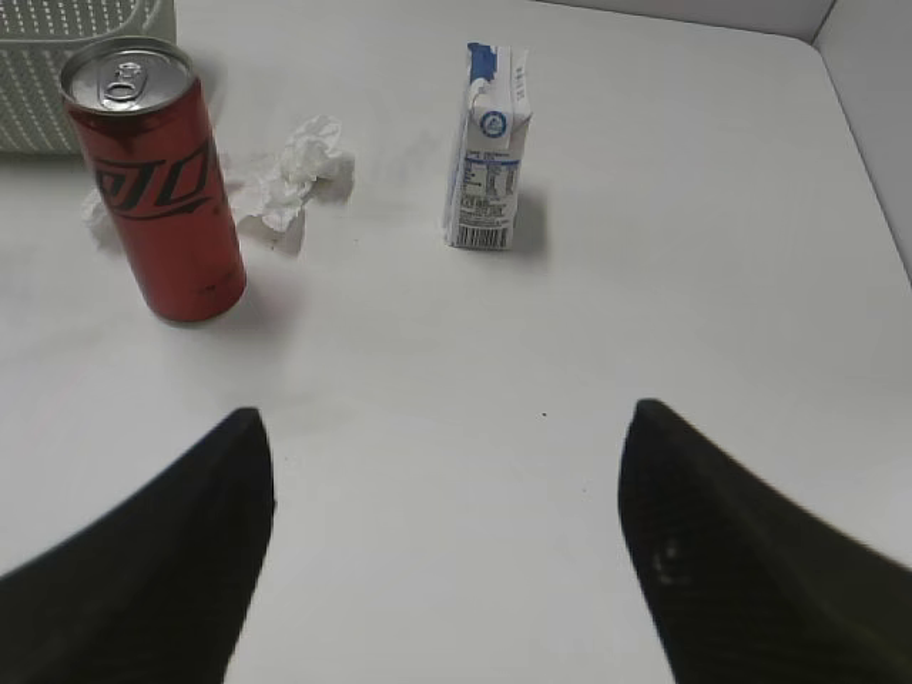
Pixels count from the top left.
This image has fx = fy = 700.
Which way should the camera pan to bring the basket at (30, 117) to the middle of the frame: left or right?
left
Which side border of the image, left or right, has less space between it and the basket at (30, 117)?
left
